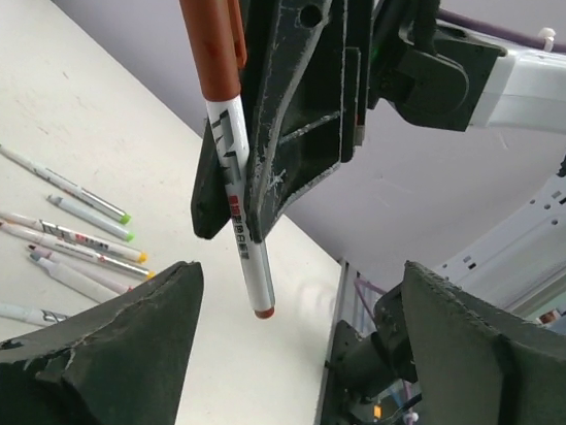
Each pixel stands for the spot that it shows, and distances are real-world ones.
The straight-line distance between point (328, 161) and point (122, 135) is 441 millimeters.
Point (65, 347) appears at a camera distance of 72 millimeters.
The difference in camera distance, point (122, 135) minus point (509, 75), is 286 millimeters.
